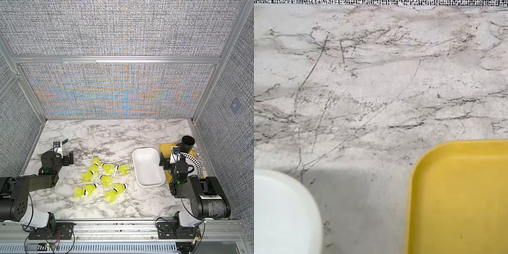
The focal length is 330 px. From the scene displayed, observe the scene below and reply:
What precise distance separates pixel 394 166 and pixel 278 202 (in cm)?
9.0

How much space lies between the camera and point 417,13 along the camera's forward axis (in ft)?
1.452

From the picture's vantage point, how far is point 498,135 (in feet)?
0.875

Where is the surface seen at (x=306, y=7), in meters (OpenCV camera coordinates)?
(-0.099, -0.160, 0.485)

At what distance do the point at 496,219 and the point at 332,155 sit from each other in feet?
0.451

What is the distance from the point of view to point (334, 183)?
260 millimetres

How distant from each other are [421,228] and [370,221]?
36mm

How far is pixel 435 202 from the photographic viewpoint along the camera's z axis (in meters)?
0.228

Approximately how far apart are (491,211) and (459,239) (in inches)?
1.13

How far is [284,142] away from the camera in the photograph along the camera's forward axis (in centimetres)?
29.7

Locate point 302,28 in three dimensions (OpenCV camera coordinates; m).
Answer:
(-0.095, -0.118, 0.442)

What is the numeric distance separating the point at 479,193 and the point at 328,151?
0.125 metres

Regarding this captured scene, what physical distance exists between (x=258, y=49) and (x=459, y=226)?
312mm

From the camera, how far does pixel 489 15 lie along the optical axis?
420 mm

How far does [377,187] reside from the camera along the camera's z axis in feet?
0.824

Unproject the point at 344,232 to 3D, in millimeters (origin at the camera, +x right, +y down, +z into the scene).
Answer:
(-21, 63, 232)

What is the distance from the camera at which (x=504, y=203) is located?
216mm

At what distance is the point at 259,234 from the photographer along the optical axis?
8.62 inches

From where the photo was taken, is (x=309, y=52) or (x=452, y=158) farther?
(x=309, y=52)
